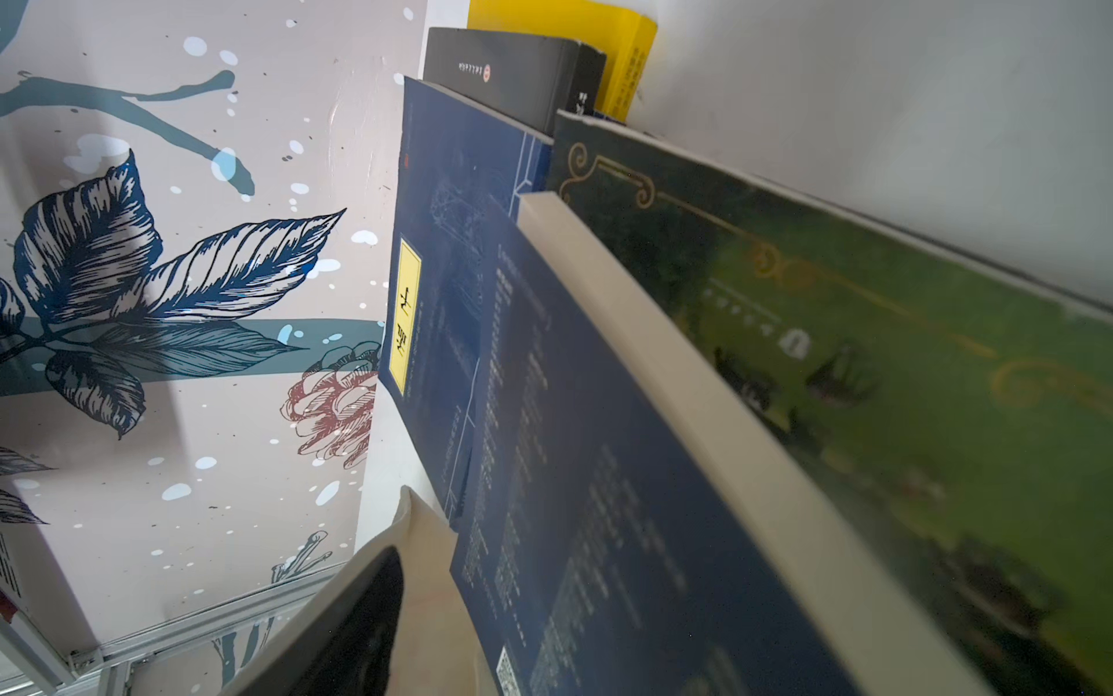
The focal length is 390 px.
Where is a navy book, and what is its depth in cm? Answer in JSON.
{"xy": [469, 158], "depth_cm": 16.2}
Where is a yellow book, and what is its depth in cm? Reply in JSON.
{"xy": [616, 30], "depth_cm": 14.4}
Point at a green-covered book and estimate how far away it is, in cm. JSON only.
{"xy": [925, 375], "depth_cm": 6.3}
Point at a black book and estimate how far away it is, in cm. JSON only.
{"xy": [527, 76], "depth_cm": 14.7}
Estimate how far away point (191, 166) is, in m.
0.35
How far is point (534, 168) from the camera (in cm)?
13.0
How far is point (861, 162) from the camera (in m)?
0.10
